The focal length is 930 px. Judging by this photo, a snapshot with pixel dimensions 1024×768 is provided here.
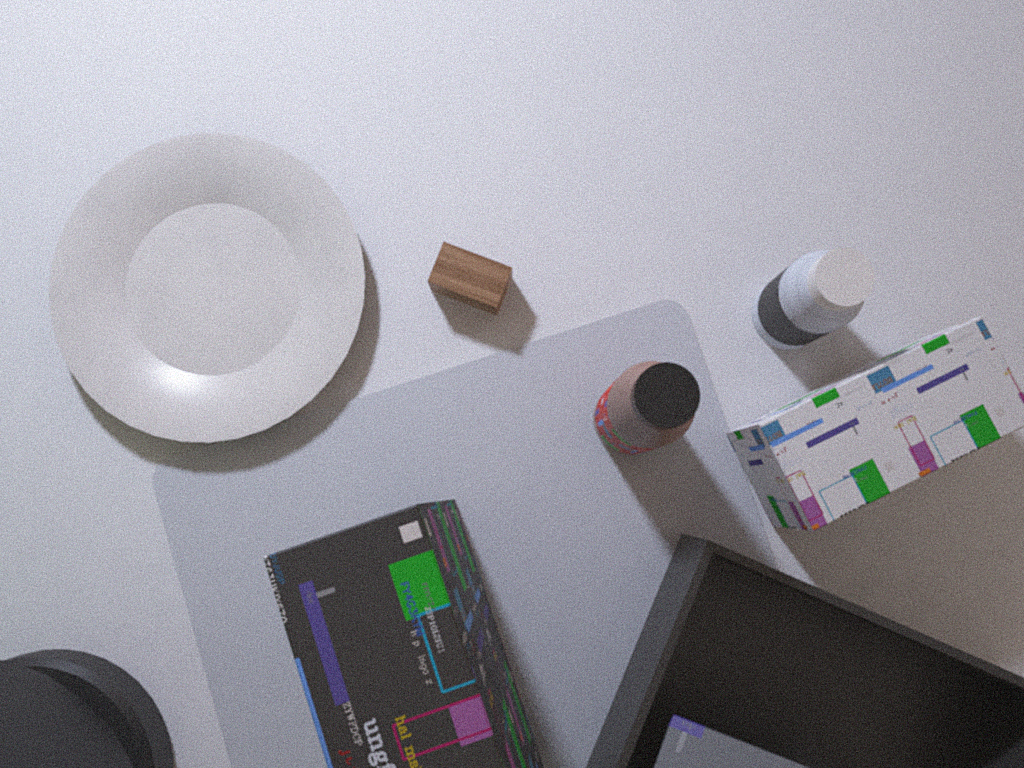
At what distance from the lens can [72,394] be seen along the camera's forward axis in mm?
561

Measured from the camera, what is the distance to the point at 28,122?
1.904 ft

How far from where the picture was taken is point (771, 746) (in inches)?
20.97

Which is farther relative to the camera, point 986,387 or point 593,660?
point 593,660

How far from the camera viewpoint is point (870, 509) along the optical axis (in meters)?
0.553

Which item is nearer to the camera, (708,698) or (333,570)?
(333,570)

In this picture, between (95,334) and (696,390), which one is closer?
(696,390)

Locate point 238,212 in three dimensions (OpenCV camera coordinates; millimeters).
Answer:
(-167, -105, 568)

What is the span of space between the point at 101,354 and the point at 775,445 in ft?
1.271

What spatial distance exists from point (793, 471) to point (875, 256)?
17.3cm

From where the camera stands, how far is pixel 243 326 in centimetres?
56.0

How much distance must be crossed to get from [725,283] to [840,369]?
0.086 metres

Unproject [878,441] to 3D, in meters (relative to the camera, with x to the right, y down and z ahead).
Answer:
(0.188, 0.030, 0.479)

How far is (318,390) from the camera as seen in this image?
544mm

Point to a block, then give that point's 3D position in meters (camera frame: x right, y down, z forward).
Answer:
(470,278), at (-0.024, -0.061, 0.543)

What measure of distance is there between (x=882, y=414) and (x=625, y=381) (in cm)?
14.0

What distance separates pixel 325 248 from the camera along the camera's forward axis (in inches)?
21.96

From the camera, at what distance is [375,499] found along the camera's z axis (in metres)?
0.552
